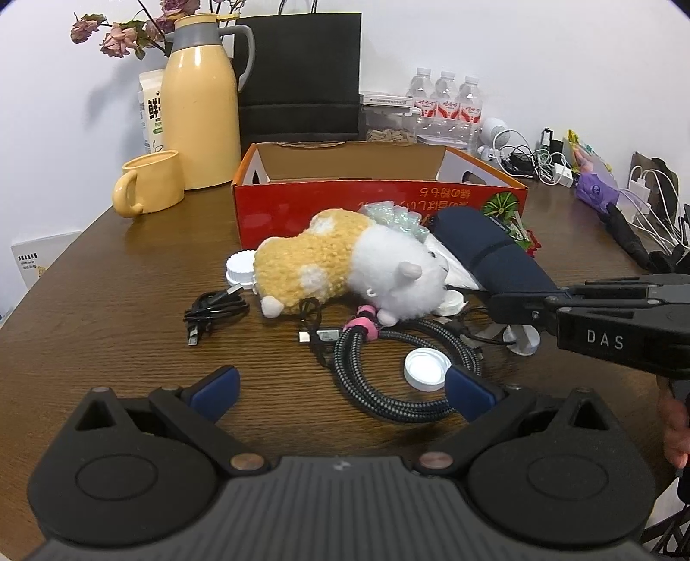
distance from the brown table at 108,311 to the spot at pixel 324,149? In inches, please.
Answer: 15.2
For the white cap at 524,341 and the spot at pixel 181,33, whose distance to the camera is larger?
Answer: spot at pixel 181,33
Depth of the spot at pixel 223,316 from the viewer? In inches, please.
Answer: 8.5
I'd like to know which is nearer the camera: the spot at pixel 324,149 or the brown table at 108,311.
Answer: brown table at 108,311
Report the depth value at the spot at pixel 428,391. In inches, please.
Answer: 7.2
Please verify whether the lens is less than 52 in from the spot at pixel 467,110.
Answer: Yes.
